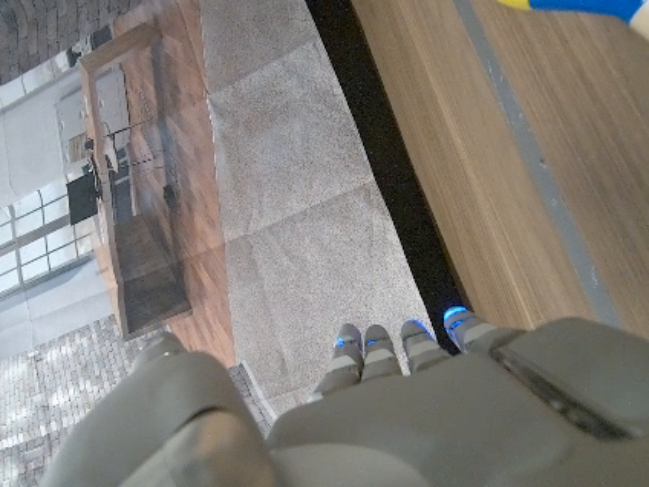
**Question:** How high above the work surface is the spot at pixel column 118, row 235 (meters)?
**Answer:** 0.464 meters

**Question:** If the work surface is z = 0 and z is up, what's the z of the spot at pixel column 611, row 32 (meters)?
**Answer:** 0.000 meters

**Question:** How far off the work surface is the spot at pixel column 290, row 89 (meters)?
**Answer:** 0.135 meters

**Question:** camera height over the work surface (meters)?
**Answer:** 0.142 meters

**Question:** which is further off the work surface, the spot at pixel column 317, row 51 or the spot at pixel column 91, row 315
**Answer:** the spot at pixel column 91, row 315

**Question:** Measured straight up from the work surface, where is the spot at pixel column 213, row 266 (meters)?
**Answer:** 0.317 meters

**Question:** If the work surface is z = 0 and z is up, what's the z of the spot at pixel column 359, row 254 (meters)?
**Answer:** 0.113 meters

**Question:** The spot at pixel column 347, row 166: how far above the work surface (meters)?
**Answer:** 0.091 meters

